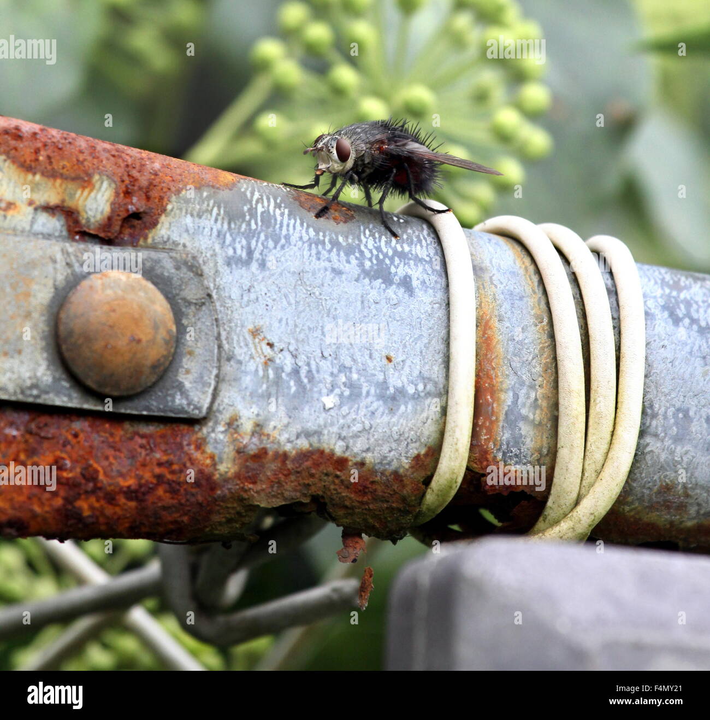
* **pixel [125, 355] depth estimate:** 0.076 m.
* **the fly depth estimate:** 0.098 m.
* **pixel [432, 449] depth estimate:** 0.085 m.
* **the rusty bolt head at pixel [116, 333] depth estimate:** 0.076 m.
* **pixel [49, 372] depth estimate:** 0.076 m.
